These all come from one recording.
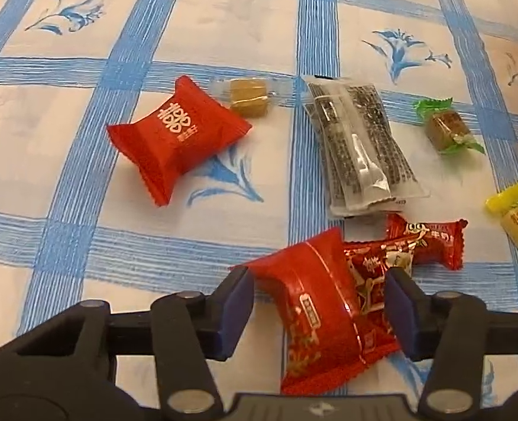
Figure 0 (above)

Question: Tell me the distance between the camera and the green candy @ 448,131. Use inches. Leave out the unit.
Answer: 9.1

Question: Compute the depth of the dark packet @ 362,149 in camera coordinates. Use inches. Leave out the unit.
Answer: 8.2

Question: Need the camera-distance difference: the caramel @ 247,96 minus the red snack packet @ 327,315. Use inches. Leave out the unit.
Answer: 3.0

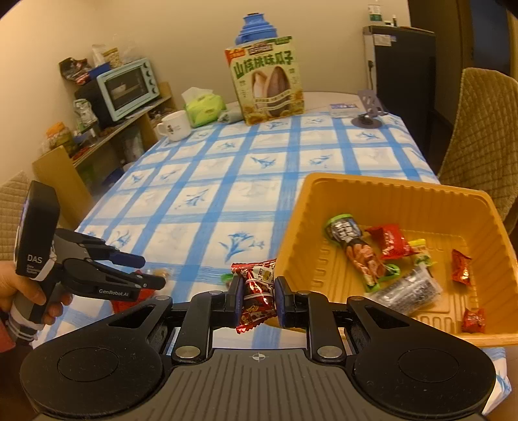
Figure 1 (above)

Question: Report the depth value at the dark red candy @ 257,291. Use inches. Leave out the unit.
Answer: 5.0

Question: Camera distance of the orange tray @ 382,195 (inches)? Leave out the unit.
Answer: 11.3

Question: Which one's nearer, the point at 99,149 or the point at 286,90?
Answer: point at 286,90

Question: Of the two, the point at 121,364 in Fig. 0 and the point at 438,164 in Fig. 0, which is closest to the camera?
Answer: point at 121,364 in Fig. 0

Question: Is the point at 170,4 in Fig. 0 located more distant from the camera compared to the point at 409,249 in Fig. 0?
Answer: Yep

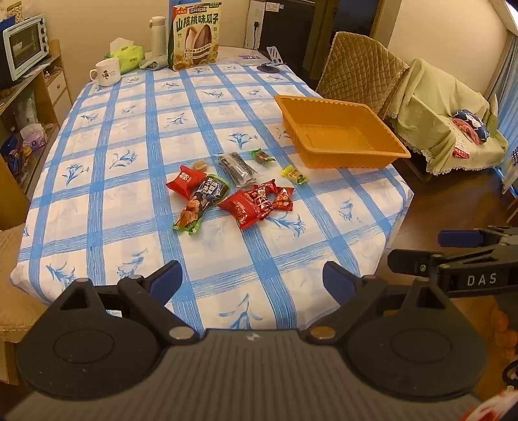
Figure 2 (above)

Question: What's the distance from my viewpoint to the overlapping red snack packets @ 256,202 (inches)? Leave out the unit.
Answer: 14.7

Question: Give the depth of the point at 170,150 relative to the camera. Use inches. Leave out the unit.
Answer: 17.6

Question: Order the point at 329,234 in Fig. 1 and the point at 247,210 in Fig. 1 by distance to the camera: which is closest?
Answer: point at 329,234 in Fig. 1

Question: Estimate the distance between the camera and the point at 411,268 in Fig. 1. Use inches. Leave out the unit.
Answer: 9.9

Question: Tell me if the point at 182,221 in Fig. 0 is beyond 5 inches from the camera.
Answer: Yep

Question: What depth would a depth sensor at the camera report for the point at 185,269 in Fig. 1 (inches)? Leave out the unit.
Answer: 12.8

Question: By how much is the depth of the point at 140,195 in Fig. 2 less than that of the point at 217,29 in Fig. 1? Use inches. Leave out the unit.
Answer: 26.1

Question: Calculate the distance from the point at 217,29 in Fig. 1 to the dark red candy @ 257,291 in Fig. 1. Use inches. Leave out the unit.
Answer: 57.9

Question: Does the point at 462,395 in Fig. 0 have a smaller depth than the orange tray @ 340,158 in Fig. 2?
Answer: Yep

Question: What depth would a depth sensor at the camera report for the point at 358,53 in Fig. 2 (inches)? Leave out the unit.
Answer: 35.4

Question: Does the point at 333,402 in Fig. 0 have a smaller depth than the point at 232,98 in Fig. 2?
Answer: Yep

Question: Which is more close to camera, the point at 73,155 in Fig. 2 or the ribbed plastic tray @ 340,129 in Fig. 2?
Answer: point at 73,155 in Fig. 2

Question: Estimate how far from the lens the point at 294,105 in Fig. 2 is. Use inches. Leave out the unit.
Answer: 21.0

